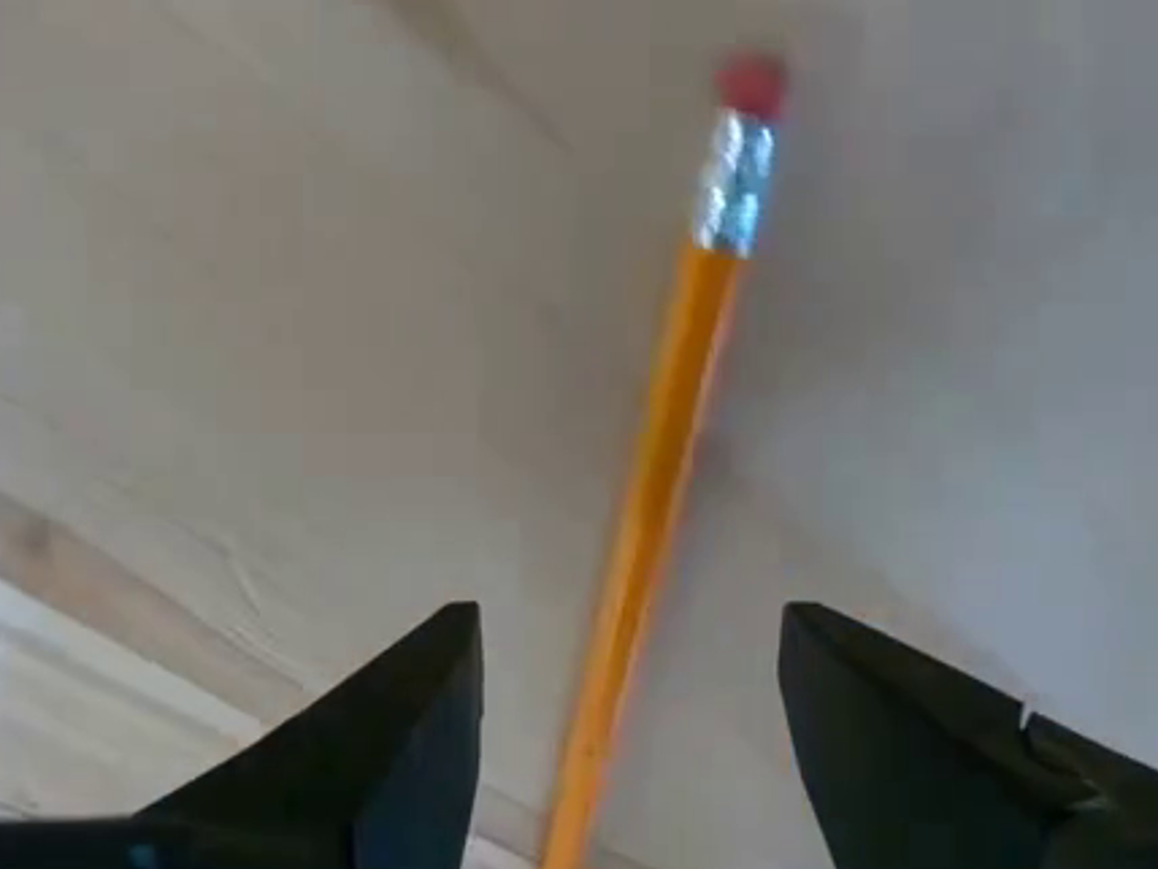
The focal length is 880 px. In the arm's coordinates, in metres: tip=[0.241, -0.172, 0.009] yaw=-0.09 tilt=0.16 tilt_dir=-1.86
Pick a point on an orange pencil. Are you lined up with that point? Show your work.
Orange pencil: pixel (753, 77)
Going straight down, the gripper lands at: (640, 523)
Offset right in the picture ≈ 0.011 m
Offset up in the picture ≈ 0.062 m
Picture right, in the arm's axes = (cos(yaw), sin(yaw)) = (cos(-0.09), sin(-0.09)) = (0.996, -0.090)
Picture up, in the arm's axes = (-sin(yaw), cos(yaw)) = (0.090, 0.996)
Move = offset right * picture right + offset up * picture up = 0.011 * (0.996, -0.090) + 0.062 * (0.090, 0.996) = (0.017, 0.061) m
Goal = tip + move = (0.241, -0.172) + (0.017, 0.061) = (0.258, -0.111) m
Distance to move = sqrt(0.017^2 + 0.061^2) = 0.063 m
Lined up (within 0.02 m)? 0.063 >= 0.02, so no
